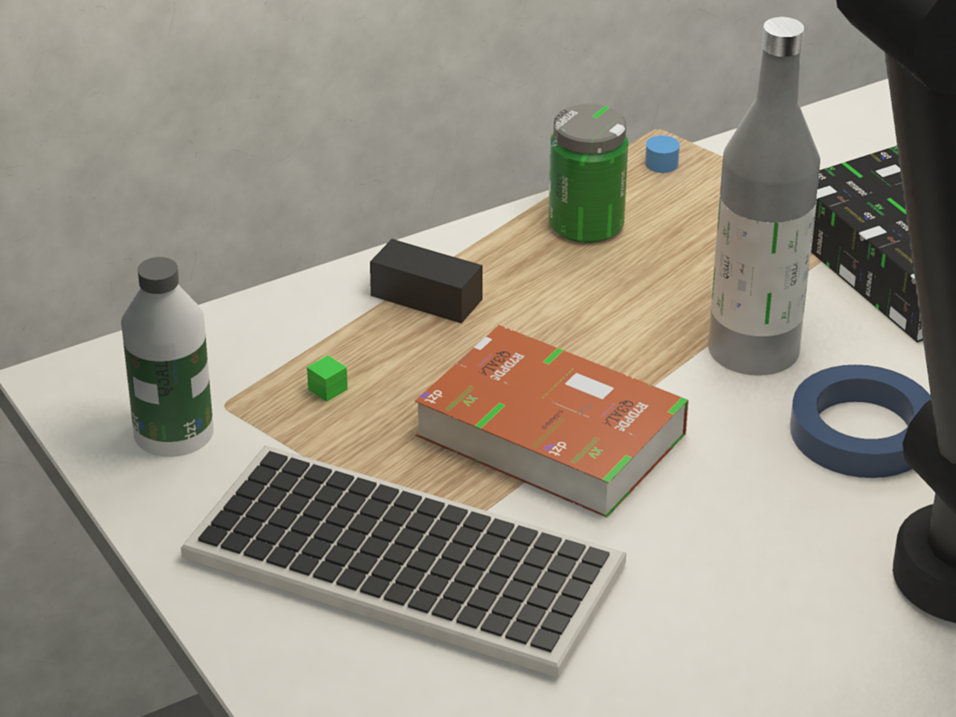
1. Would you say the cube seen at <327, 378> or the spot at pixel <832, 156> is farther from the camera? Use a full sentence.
Ranking the cube seen at <327, 378> and the spot at pixel <832, 156> by depth, the farther comes out as the spot at pixel <832, 156>.
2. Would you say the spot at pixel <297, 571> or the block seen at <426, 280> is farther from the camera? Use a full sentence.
Ranking the spot at pixel <297, 571> and the block seen at <426, 280> by depth, the farther comes out as the block seen at <426, 280>.
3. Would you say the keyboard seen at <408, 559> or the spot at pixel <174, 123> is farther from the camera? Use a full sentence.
Ranking the keyboard seen at <408, 559> and the spot at pixel <174, 123> by depth, the farther comes out as the spot at pixel <174, 123>.
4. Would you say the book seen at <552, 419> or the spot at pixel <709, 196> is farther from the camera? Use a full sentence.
Ranking the book seen at <552, 419> and the spot at pixel <709, 196> by depth, the farther comes out as the spot at pixel <709, 196>.
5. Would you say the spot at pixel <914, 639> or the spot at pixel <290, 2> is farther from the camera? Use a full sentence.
Ranking the spot at pixel <914, 639> and the spot at pixel <290, 2> by depth, the farther comes out as the spot at pixel <290, 2>.
